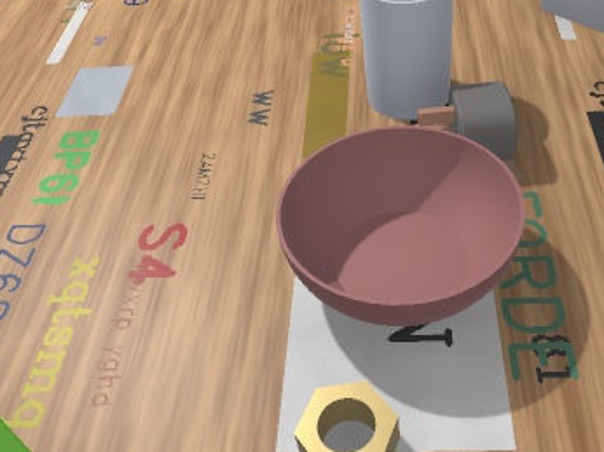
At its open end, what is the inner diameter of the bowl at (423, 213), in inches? 3.9
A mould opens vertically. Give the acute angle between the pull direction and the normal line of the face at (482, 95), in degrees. 1
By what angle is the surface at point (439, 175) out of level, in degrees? 58
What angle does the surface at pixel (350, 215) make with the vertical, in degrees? 50
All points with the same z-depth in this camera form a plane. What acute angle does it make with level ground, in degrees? 44
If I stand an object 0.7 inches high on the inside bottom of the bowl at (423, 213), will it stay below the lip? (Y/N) Y
